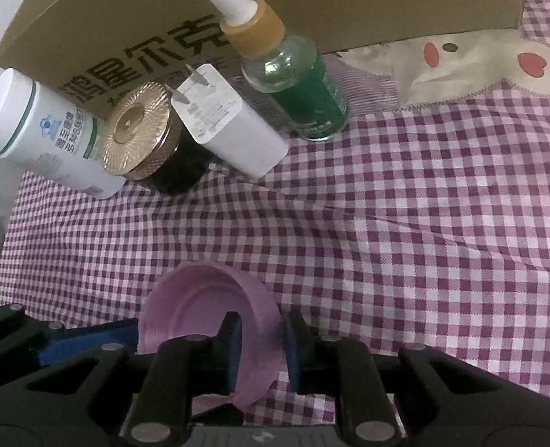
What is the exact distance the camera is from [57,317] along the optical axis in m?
0.244

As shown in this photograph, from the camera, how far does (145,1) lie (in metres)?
0.160

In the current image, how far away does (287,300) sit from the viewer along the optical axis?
0.170 meters

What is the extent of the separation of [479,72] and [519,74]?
0.069ft

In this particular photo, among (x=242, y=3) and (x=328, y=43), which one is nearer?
(x=242, y=3)

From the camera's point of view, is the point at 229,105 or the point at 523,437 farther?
the point at 229,105

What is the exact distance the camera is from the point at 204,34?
186 millimetres

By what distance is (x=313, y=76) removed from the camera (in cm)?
14.6

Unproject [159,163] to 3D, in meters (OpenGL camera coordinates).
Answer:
(-0.059, 0.031, -0.190)

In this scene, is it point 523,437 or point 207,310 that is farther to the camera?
point 207,310

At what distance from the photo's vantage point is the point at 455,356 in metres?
0.132

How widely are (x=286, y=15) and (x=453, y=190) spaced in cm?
11.4

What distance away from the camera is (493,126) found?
147 mm

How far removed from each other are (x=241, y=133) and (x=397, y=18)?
9.8 centimetres

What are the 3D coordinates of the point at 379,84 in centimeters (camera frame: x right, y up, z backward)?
(5.3, 7.0, -18.0)

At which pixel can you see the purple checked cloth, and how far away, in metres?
(472, 212), 0.144 metres

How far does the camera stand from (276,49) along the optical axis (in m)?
0.133

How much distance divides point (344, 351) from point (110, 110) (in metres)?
0.255
